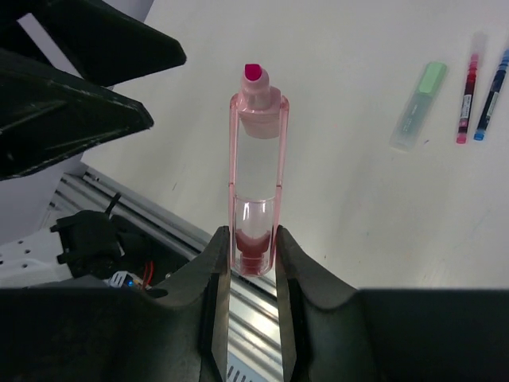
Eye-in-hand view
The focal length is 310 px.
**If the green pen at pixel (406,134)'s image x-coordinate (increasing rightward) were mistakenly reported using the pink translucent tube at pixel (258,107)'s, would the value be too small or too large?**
too small

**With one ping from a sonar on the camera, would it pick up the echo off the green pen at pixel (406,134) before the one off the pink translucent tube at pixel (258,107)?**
no

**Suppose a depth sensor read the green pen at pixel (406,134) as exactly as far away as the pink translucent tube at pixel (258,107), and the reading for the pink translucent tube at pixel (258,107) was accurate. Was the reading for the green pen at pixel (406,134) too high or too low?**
too low

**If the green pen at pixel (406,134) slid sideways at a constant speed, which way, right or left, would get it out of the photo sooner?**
right

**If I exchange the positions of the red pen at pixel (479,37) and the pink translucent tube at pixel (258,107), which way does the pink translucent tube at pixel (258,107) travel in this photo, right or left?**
right

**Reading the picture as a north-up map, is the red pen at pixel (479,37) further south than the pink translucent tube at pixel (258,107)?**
no

